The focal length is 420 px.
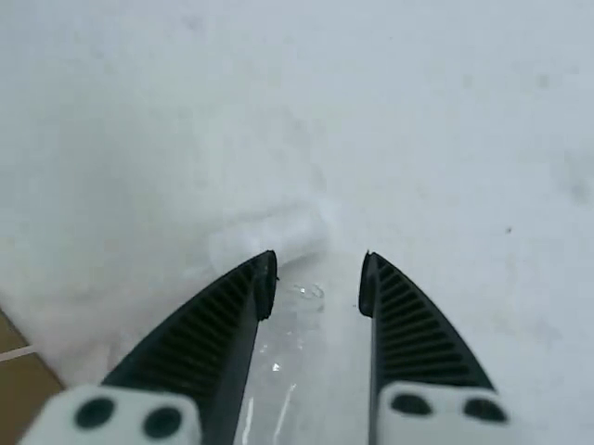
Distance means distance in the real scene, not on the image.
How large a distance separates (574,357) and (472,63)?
0.118m

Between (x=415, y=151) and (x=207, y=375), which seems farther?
(x=415, y=151)

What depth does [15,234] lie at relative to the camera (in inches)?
7.67

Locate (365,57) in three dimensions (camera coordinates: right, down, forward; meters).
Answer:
(0.023, -0.063, 0.160)

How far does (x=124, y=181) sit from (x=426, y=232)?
12.9 centimetres

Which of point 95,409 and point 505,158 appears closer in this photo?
point 95,409

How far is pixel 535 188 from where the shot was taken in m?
0.156

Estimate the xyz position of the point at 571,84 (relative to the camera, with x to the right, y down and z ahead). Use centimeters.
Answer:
(9.5, -5.0, 15.0)

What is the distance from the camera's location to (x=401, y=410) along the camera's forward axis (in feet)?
0.243

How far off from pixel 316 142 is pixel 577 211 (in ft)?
0.330

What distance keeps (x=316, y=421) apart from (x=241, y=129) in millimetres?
129

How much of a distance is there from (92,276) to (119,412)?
13.5 centimetres

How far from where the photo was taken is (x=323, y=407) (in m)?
0.181

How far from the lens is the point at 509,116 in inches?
6.07

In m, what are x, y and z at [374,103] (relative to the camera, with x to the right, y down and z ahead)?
(0.027, -0.046, 0.161)

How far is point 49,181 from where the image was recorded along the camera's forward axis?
18.8cm

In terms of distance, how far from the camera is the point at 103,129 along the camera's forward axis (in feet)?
0.592

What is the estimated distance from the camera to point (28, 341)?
0.657 ft

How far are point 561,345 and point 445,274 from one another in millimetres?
51

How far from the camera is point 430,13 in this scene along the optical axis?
15.5 cm

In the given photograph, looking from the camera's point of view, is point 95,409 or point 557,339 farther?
point 557,339
